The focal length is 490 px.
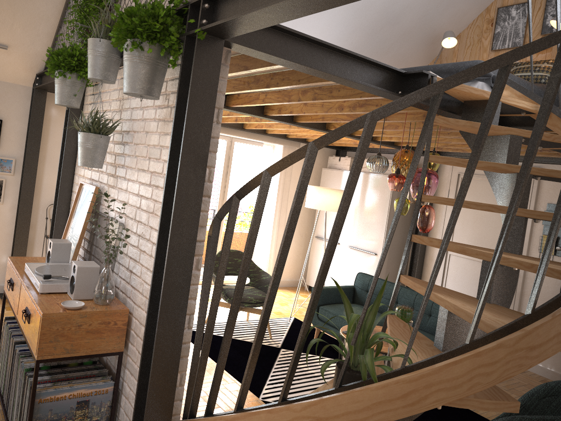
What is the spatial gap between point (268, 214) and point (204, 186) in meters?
5.29

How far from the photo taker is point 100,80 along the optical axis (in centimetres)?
292

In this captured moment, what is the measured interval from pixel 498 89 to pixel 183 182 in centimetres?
130

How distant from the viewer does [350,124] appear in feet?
5.98

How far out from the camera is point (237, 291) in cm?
213

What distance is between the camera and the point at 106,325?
8.31 ft

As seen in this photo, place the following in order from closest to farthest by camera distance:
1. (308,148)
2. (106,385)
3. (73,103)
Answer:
(308,148), (106,385), (73,103)

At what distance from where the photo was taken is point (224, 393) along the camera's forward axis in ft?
12.7

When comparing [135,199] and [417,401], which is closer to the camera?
[417,401]

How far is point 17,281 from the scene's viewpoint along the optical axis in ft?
9.75

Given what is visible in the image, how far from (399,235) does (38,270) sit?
503 cm

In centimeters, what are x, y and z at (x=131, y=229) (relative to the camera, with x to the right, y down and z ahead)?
(-85, 23, 278)

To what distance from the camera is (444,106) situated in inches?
127

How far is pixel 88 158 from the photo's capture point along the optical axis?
288 centimetres

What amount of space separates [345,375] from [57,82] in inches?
114

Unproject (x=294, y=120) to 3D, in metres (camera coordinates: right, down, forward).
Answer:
(0.15, -0.75, 5.24)

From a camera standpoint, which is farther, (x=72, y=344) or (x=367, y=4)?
(x=367, y=4)

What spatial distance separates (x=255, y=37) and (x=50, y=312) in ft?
5.47

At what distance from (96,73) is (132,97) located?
24 centimetres

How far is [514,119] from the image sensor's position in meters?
3.52

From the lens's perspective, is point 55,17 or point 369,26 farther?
point 369,26

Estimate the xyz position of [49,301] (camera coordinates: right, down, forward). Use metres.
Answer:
(-1.20, 0.58, 2.53)

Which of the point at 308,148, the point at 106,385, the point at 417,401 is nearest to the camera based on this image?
the point at 417,401
